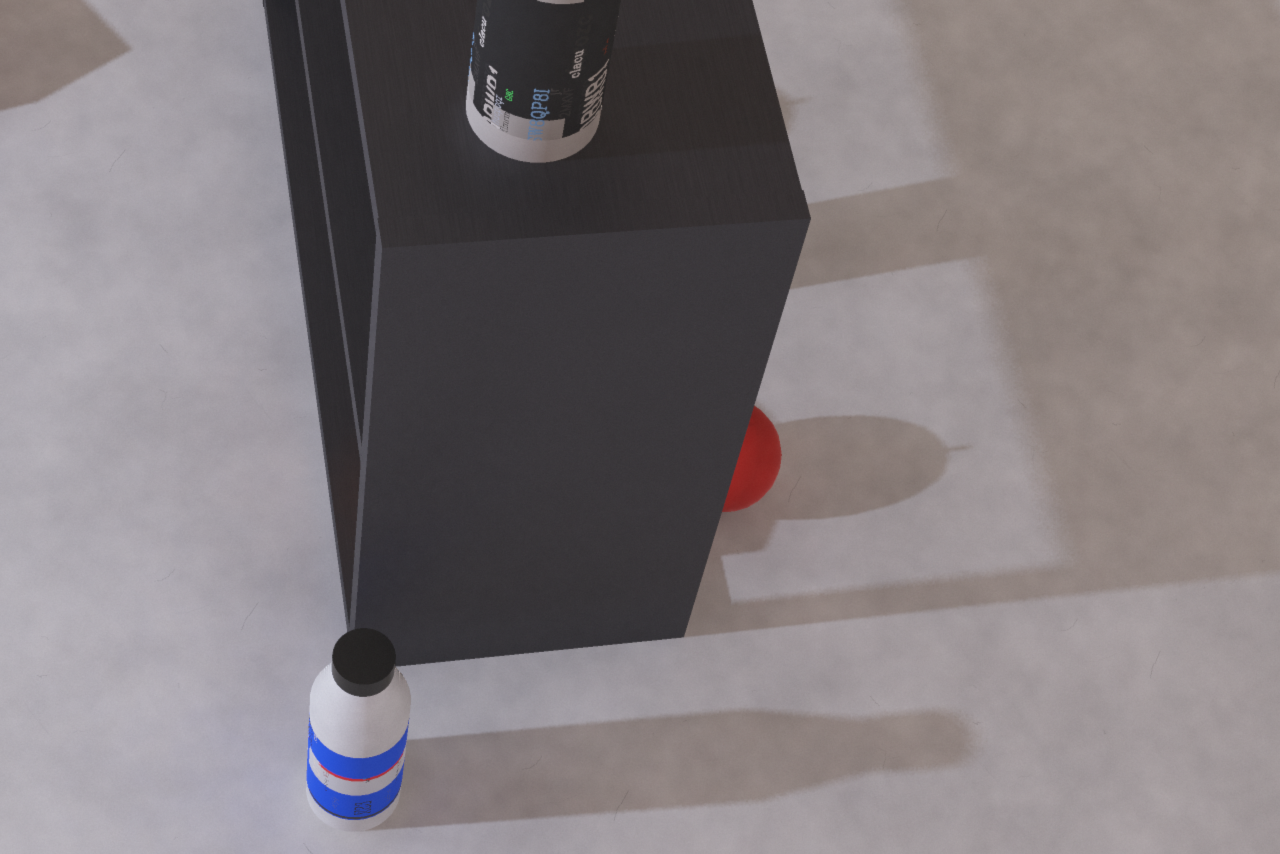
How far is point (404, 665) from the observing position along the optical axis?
1.38 m

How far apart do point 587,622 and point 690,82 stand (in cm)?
36.3

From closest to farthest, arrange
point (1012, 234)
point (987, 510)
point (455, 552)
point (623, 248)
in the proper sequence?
1. point (623, 248)
2. point (455, 552)
3. point (987, 510)
4. point (1012, 234)

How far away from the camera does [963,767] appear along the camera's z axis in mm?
1392

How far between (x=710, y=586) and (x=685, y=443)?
215 mm

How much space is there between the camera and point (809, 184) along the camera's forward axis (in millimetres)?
1595

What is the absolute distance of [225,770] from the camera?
4.386 feet

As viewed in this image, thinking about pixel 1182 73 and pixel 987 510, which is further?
pixel 1182 73

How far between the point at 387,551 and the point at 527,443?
11.1 centimetres

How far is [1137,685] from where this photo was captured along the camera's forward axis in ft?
4.70

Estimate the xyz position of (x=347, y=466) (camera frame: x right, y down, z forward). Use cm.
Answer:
(-16.2, 2.2, 142.6)

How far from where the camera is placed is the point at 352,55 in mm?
1112

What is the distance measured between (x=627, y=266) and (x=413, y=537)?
233mm

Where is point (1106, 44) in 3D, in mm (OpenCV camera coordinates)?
(307, -252, 1690)

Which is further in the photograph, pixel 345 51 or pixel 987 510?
pixel 987 510

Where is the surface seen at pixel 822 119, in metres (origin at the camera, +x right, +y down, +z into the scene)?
(0.115, -0.194, 1.625)

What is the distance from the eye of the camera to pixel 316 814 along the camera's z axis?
1.33 meters

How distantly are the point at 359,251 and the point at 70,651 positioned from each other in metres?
0.28

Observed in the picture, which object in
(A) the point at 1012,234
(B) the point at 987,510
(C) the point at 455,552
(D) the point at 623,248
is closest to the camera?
(D) the point at 623,248

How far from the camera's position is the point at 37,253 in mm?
1494

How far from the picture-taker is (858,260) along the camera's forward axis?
1568mm

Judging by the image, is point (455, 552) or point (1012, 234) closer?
point (455, 552)

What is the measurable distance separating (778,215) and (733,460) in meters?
0.20
